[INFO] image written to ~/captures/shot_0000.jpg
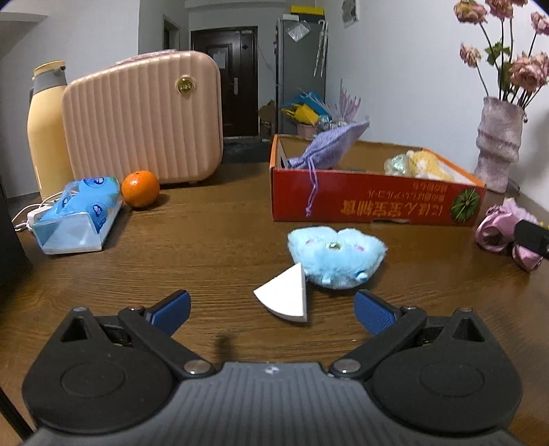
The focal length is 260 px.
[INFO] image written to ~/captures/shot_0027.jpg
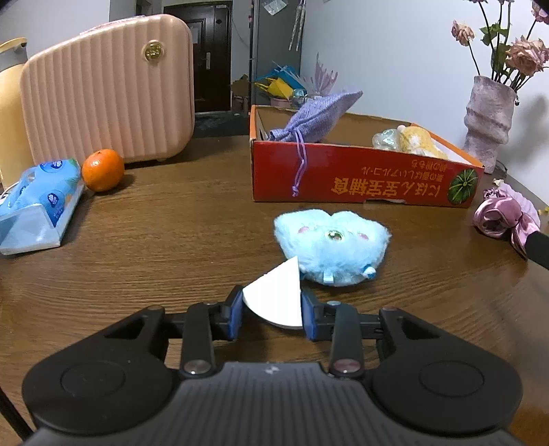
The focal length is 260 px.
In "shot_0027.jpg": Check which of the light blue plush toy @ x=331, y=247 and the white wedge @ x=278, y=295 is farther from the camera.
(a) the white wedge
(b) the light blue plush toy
(b)

